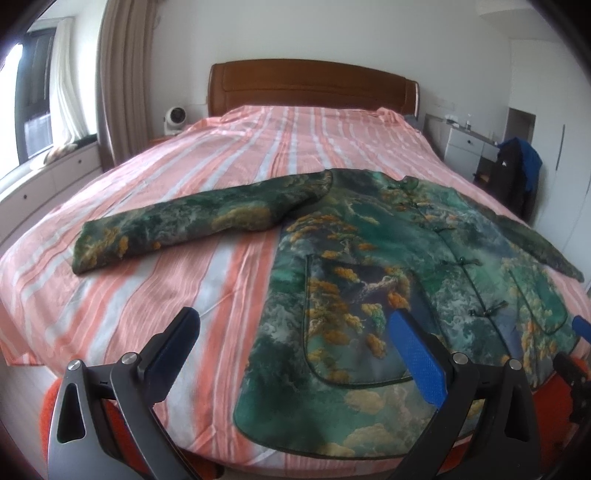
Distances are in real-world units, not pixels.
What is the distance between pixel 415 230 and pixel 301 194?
199mm

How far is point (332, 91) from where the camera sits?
153.8 centimetres

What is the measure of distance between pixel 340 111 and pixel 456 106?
135.1 cm

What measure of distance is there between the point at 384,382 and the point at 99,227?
46.0 centimetres

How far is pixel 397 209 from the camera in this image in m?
0.416

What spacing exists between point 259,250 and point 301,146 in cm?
75.7

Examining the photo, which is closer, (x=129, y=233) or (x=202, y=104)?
(x=129, y=233)

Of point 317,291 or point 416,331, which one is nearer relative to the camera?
point 416,331

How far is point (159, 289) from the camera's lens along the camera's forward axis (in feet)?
0.785

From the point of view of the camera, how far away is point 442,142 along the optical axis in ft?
4.897

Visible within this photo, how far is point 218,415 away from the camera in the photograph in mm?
143

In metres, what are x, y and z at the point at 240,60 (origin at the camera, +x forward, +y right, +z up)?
(1.492, -0.475, 1.642)

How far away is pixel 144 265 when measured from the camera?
26.9 centimetres

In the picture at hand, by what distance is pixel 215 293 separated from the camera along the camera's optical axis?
24.2cm

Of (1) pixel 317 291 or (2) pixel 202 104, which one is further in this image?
(2) pixel 202 104

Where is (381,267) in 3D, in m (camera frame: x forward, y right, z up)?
(0.258, 0.105, -0.028)

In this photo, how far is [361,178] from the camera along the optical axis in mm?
526
